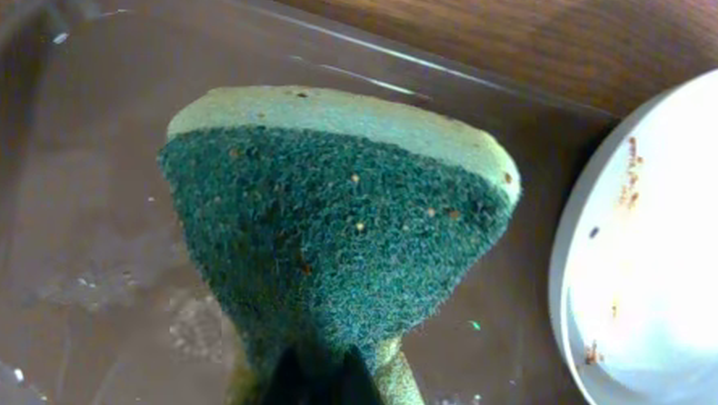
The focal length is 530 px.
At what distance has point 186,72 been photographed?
18.9 centimetres

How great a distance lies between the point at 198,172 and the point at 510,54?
198 millimetres

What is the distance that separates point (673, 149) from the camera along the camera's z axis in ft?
0.890

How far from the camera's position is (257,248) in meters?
0.086

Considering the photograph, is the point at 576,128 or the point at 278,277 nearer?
the point at 278,277

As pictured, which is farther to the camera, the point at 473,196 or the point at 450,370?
the point at 450,370

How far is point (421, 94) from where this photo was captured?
231mm

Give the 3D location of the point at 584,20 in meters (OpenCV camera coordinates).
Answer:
(0.110, -0.089, 0.261)

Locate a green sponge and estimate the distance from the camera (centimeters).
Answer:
(333, 221), 8.5 centimeters

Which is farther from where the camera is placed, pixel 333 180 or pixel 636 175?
pixel 636 175

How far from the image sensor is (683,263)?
0.293 m

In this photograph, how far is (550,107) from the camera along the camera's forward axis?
10.12 inches

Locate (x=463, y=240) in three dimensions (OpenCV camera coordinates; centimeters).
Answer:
(1.8, 0.6, 9.1)

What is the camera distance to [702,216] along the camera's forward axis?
29.1 centimetres

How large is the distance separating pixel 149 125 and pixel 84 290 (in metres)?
0.065

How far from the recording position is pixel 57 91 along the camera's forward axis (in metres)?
0.177

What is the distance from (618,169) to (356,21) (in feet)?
0.463

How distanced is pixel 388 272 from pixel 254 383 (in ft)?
0.106
